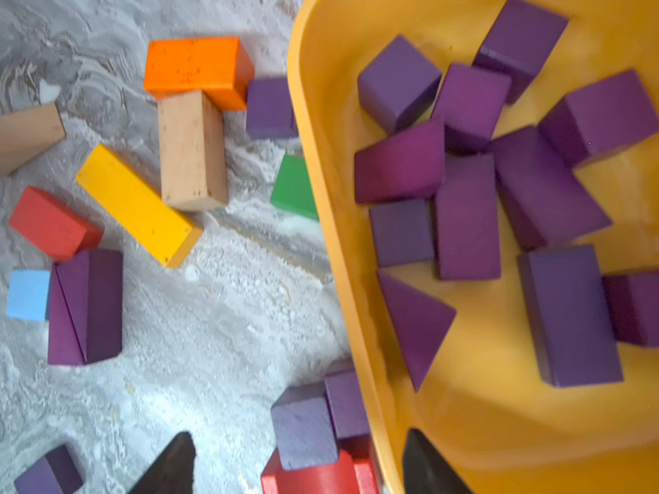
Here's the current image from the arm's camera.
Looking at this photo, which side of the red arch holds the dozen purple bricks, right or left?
Right.

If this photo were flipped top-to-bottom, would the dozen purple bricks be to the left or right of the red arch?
Right.

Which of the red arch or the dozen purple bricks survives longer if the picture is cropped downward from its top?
The red arch.

